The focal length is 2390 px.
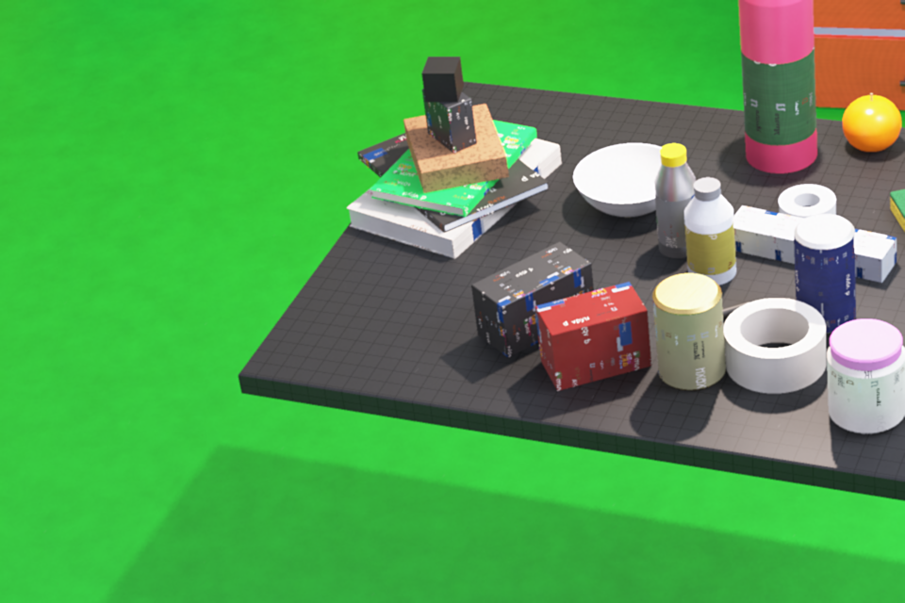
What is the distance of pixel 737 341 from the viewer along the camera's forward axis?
2590 millimetres

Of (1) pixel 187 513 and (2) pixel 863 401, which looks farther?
(1) pixel 187 513

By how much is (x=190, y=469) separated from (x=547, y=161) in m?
1.135

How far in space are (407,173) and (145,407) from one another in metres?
1.228

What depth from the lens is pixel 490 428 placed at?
262.5 cm

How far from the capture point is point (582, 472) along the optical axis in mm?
3758

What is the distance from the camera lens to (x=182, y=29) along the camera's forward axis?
5.114 meters

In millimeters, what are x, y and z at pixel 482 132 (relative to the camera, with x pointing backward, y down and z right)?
(-2940, -208, 37)

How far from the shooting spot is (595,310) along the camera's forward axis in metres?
2.616

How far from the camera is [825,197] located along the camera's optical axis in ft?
9.354

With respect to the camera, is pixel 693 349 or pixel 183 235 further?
pixel 183 235

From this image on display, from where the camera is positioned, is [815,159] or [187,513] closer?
[815,159]

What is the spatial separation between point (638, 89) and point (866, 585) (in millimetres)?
1494

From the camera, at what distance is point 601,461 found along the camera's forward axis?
148.64 inches

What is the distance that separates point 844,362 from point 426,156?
0.664 metres

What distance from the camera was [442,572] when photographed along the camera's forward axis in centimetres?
360.3

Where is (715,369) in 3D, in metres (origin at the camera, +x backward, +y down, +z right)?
(-2.597, 0.074, 0.287)
